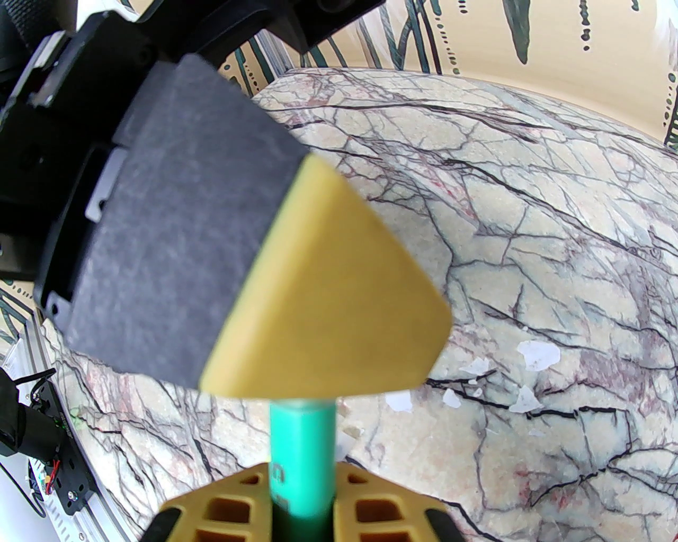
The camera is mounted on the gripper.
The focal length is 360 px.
pixel (x=449, y=119) vs pixel (x=446, y=196) nearer:
pixel (x=446, y=196)
pixel (x=37, y=314) or pixel (x=315, y=25) in front:
pixel (x=315, y=25)
measured depth of pixel (x=568, y=421):
17 cm
front-most of pixel (x=511, y=249), pixel (x=383, y=189):
pixel (x=511, y=249)
